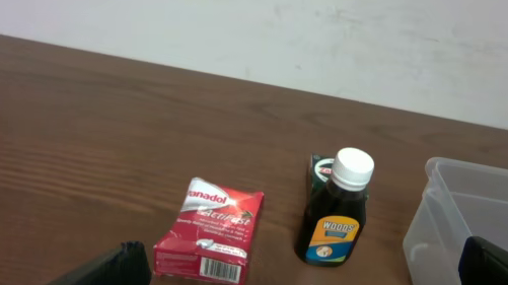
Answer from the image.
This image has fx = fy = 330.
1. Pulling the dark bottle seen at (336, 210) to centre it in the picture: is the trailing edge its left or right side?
right
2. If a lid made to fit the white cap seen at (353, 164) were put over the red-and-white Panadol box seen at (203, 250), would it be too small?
yes
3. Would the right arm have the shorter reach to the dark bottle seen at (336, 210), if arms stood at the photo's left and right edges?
yes
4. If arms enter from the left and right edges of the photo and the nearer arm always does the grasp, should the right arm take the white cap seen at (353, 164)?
yes
